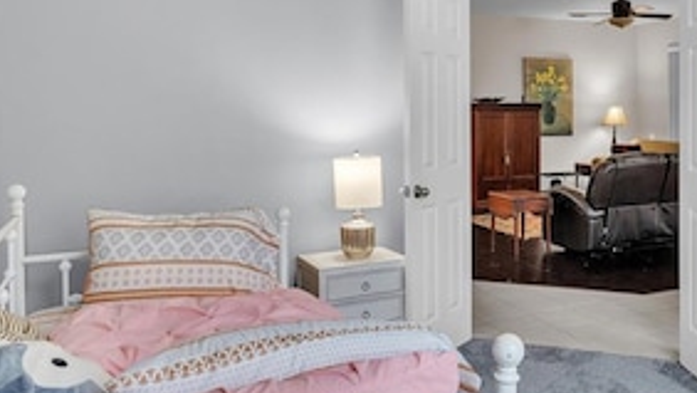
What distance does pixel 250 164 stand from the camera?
12.1 feet

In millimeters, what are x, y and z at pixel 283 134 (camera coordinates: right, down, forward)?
(-319, -332, 3711)

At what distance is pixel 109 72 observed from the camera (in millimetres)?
3454

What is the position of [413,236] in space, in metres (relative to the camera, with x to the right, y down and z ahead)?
(0.35, 0.19, 3.58)

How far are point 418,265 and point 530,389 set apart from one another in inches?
31.9

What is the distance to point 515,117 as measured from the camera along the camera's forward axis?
26.6 ft

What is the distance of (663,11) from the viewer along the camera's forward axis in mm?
7620

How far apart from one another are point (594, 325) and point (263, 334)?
341 cm

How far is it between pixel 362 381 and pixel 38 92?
2.66m

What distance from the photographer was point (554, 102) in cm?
867

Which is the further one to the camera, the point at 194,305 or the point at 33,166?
the point at 33,166

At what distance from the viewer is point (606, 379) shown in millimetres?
3334

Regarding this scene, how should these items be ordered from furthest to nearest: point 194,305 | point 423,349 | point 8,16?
1. point 8,16
2. point 194,305
3. point 423,349

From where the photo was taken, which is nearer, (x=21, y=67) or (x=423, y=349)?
(x=423, y=349)

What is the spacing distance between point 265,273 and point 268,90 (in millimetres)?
1063

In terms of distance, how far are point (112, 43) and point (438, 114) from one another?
162cm

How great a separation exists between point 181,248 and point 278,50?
1.23 metres

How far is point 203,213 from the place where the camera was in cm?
352

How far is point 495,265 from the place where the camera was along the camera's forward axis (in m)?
5.92

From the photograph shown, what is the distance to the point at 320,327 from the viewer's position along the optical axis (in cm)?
129

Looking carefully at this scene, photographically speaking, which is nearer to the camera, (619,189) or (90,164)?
(90,164)

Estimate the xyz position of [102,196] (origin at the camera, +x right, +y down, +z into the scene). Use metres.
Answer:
(-1.12, -0.02, 3.50)

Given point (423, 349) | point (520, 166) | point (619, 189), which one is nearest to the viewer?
point (423, 349)
